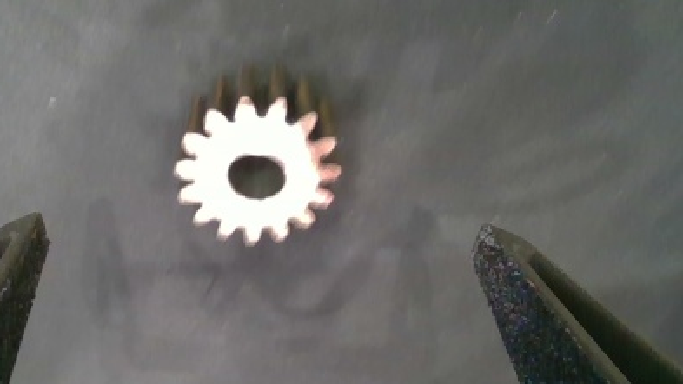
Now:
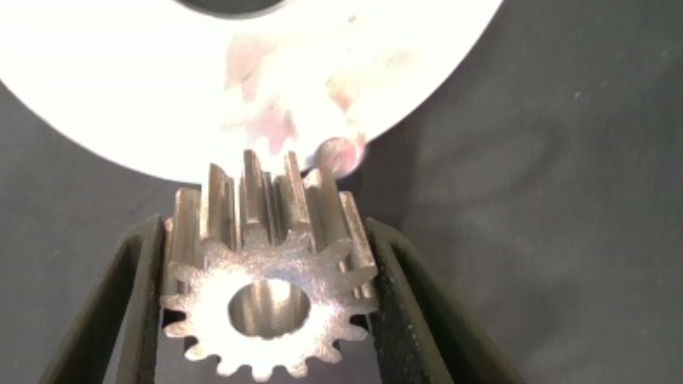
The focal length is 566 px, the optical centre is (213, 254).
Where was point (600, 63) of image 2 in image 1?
out of view
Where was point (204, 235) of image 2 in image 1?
moved
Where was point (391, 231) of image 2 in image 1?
on the gripper
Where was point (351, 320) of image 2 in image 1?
on the gripper
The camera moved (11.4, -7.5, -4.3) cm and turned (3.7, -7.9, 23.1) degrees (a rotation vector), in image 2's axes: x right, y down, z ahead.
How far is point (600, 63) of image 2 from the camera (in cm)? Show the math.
Same point in image 1: out of view, so can't triangulate
Depth by eye ≈ 15.6 cm
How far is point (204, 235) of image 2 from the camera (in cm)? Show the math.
Same point in image 1: it moved, so can't triangulate
Depth by eye ≈ 9.8 cm
